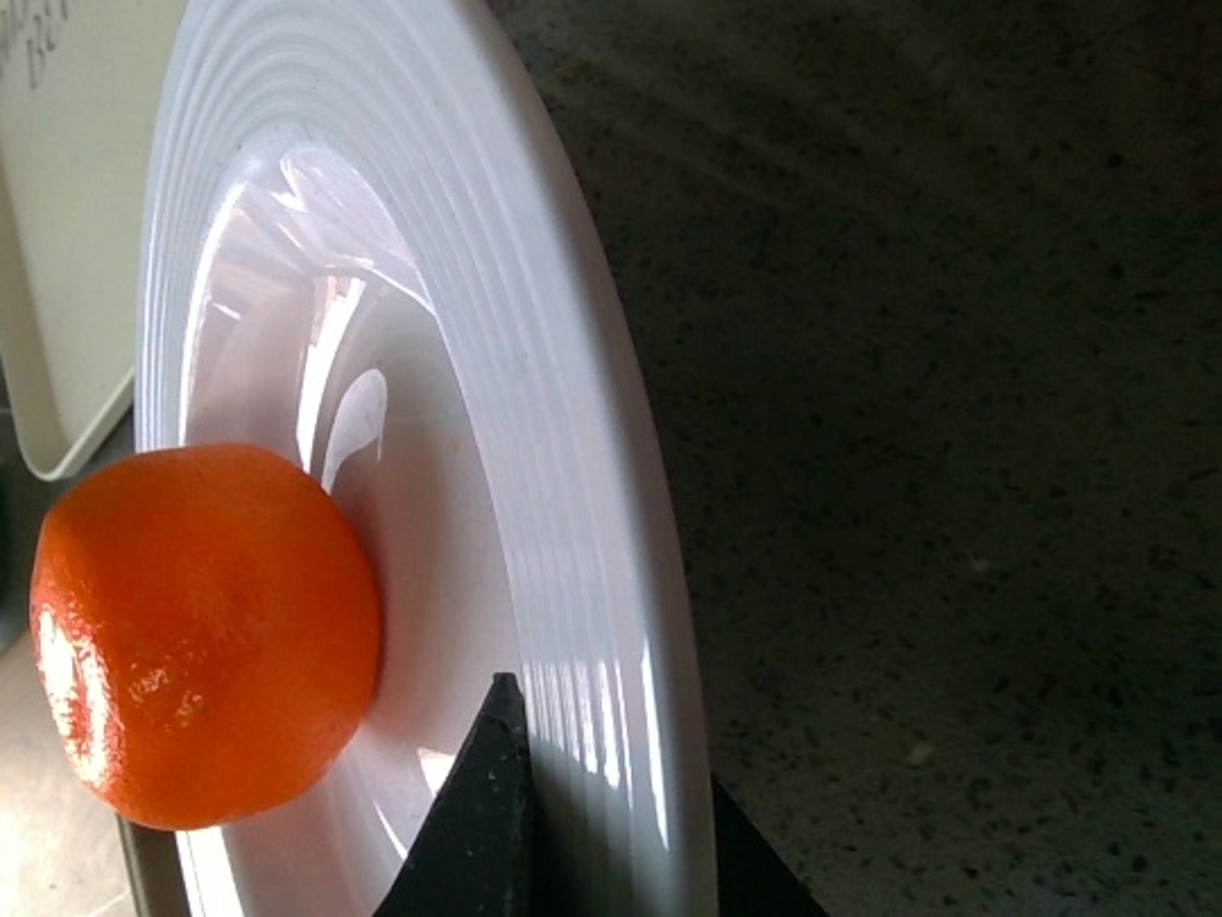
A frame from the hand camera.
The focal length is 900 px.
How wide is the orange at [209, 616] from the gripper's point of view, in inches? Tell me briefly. Just about 2.3 inches.
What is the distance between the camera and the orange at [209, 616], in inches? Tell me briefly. About 5.7 inches from the camera.
